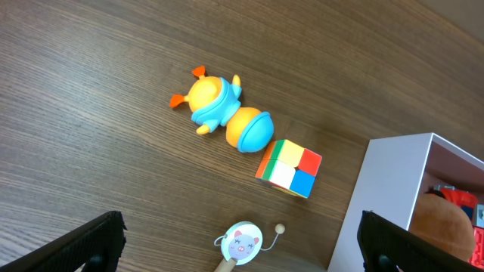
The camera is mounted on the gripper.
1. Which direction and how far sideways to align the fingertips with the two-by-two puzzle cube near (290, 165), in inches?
2.0 in right
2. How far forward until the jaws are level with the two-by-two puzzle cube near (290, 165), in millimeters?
Approximately 154 mm
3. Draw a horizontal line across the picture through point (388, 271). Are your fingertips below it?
No
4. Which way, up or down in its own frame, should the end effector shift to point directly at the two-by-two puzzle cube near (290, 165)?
Down
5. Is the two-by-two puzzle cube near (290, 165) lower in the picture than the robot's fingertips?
No
